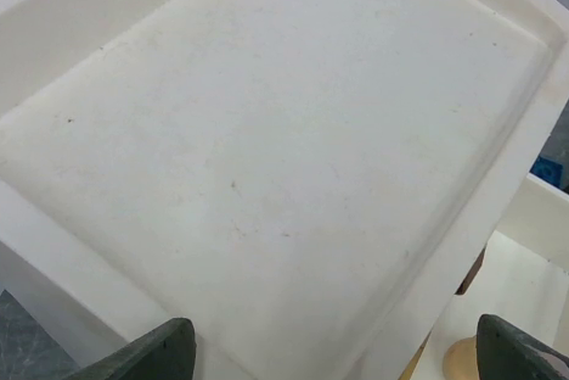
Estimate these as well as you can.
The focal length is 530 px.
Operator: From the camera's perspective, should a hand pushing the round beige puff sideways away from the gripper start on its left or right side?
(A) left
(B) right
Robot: (A)
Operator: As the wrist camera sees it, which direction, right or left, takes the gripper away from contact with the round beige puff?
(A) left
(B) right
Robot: (A)
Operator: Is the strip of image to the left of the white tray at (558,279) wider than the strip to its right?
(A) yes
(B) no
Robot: (A)
